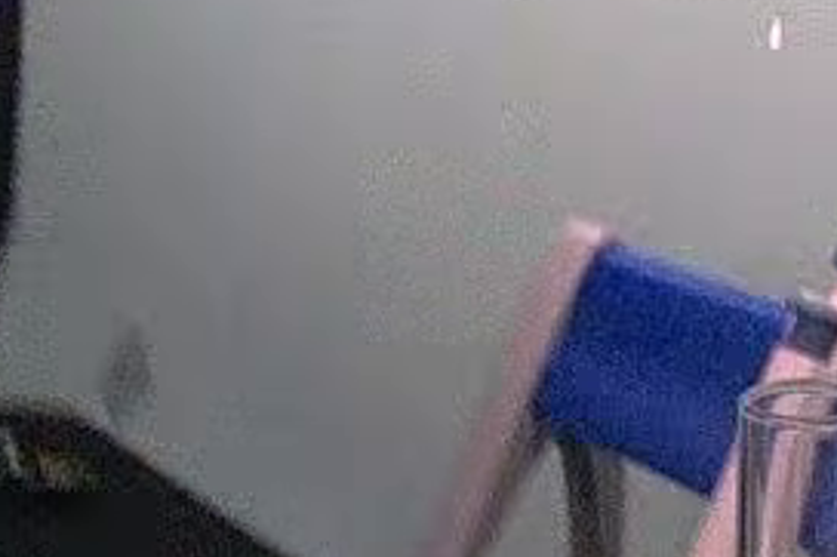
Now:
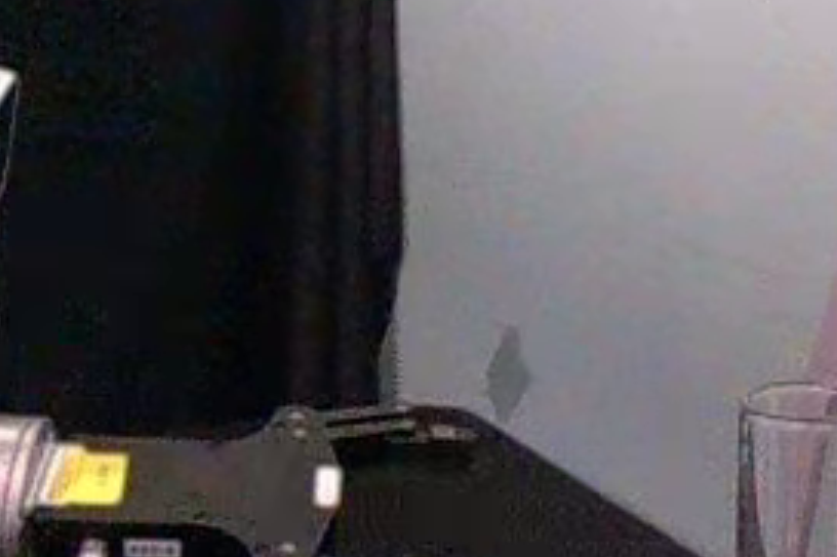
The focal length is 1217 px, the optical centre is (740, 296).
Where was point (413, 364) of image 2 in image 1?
[11, 349]
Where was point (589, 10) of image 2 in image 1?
out of view
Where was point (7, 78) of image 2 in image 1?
out of view
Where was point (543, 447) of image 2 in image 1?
[165, 459]
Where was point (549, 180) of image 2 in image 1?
[196, 172]
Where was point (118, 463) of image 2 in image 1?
out of view
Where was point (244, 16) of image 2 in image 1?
out of view
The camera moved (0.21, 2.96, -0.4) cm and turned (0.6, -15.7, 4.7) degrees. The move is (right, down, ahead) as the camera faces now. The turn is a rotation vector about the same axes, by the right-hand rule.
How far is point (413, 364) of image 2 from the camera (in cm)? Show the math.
In image 1: (11, 349)
Lens distortion: too large to triangulate
Depth by eye ≈ 105.9 cm
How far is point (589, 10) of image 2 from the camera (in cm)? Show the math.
In image 1: out of view, so can't triangulate
Depth by eye ≈ 79.8 cm
